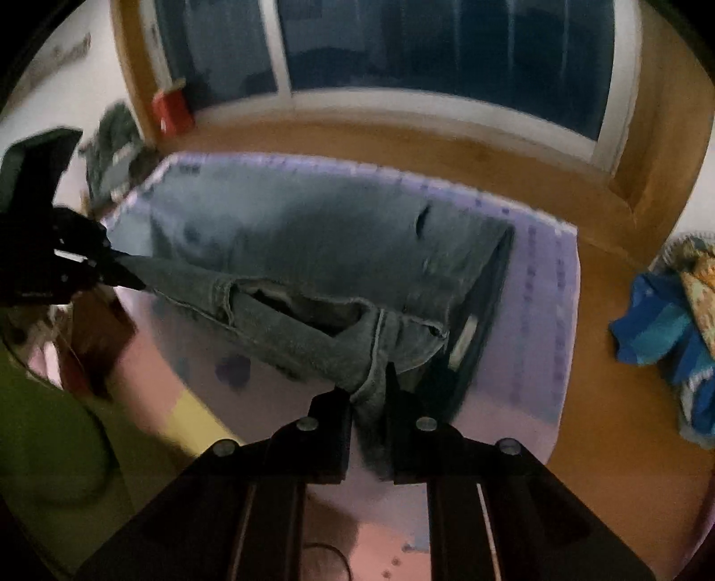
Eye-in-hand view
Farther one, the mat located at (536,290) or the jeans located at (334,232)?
the jeans
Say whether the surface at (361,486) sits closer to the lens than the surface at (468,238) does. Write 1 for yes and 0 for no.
1
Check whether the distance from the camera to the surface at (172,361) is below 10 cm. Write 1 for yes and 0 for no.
0
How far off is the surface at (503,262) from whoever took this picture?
approximately 28.7 cm
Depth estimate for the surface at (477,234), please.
approximately 31.2 cm
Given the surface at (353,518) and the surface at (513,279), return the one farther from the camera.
the surface at (513,279)
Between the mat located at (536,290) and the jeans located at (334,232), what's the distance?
approximately 25.5 cm
